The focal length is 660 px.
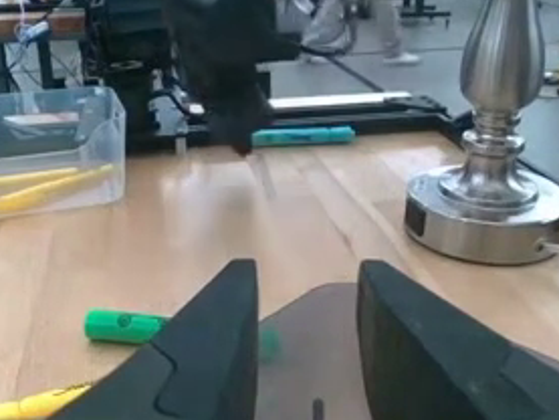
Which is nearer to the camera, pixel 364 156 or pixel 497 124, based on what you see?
pixel 497 124

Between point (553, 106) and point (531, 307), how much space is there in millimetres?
3871

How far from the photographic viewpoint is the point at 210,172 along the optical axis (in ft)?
2.290

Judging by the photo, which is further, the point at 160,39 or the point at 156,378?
the point at 160,39

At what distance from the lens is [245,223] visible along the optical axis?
1.918 ft

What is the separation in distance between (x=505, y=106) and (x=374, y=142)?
28.2 cm

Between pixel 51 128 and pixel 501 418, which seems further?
pixel 51 128

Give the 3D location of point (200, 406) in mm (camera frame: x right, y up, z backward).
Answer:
(-8, -19, -62)

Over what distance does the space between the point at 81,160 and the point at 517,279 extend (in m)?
0.388

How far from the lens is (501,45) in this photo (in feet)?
1.617

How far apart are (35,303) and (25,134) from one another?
251 mm

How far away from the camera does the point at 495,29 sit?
19.31 inches

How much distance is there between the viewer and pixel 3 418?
32.6 cm

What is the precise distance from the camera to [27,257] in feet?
1.731

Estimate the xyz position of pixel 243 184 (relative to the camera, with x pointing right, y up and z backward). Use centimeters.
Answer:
(-3.8, 2.6, -66.7)

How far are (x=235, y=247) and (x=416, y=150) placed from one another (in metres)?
0.314

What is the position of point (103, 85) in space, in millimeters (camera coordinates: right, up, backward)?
(-185, 131, -680)

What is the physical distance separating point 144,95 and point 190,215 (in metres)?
0.186

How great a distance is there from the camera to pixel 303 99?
0.875 metres

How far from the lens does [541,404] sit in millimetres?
65

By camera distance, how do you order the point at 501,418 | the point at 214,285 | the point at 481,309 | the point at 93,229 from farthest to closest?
the point at 93,229, the point at 481,309, the point at 214,285, the point at 501,418

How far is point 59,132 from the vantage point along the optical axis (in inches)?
25.90

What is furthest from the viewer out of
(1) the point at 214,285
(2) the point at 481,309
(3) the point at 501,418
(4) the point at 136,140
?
(4) the point at 136,140
